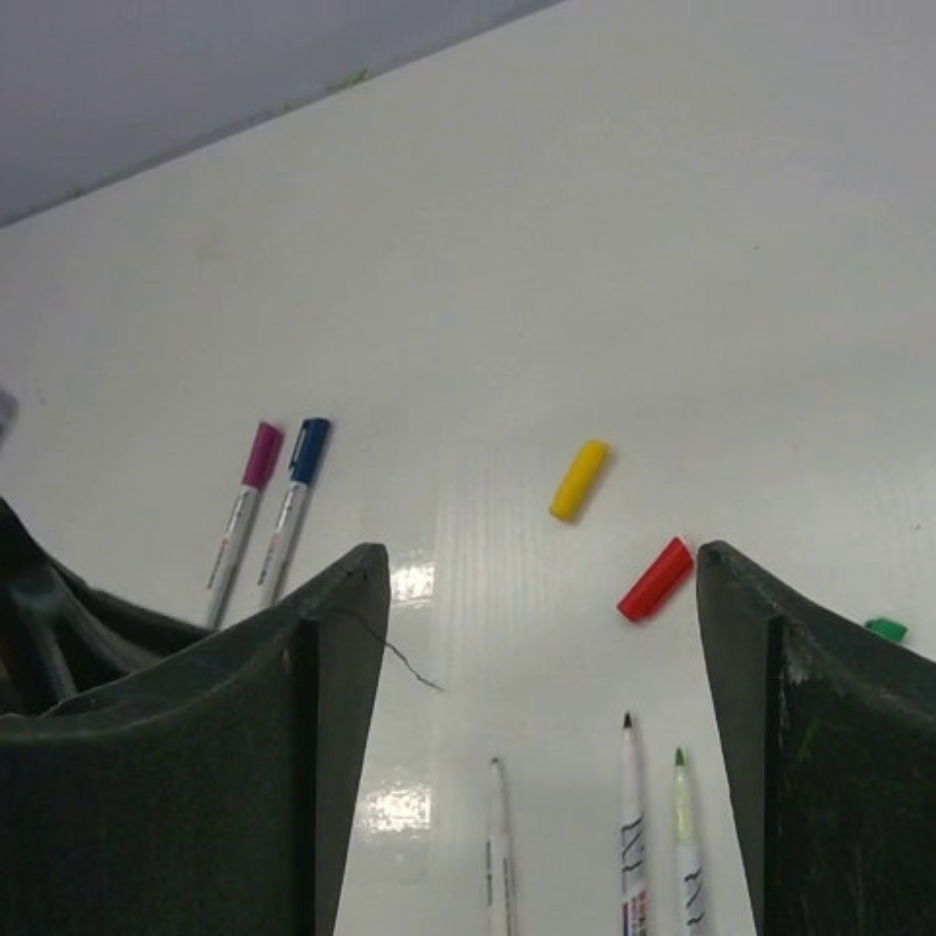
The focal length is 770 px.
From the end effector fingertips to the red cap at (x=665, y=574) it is 19.5 cm.
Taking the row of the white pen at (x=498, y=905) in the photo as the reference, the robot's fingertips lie above it.
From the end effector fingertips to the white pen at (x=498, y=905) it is 23.2 cm.
